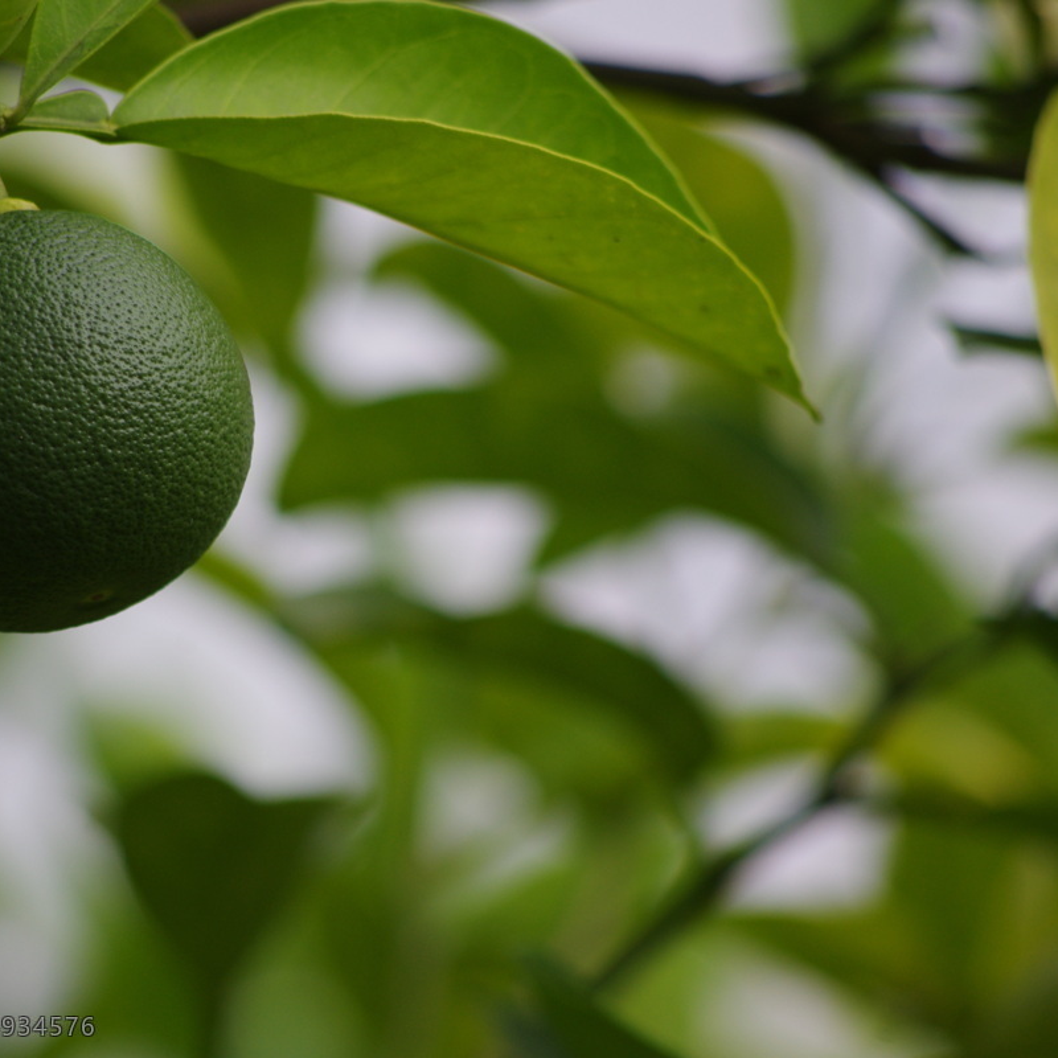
What does the blurred leaf at (554, 462) measure lengthwise, in centimeters?
11.3 centimetres.
Which of these is closer to the viewer: the green citrus fruit at (36, 422) or the blurred leaf at (554, 462)?
The green citrus fruit.
Could you tell me whether the large green leaf at (212, 866) would fit into a gap 7 centimetres wide? (Y/N)
Y.
How far apart are the large green leaf at (212, 866) and the green citrus fruit at (36, 422) in real space, point to point, in centimeters?
17.1 centimetres.
